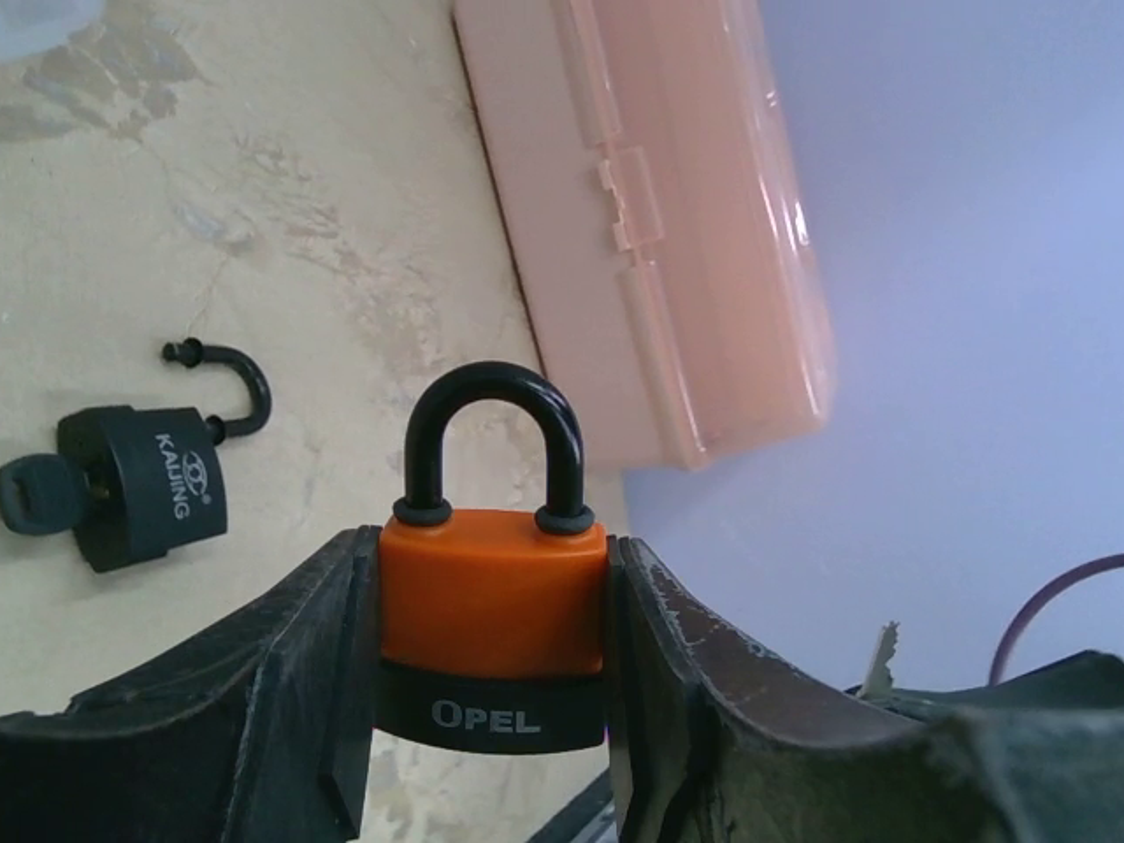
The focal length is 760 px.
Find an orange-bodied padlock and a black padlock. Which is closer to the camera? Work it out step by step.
Orange-bodied padlock: at (490, 575), depth ≈ 13.0 cm
Black padlock: at (129, 487), depth ≈ 25.5 cm
Comparison: 13.0 < 25.5
Closer: orange-bodied padlock
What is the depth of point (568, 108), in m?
0.561
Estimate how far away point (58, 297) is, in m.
0.276
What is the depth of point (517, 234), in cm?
60.9
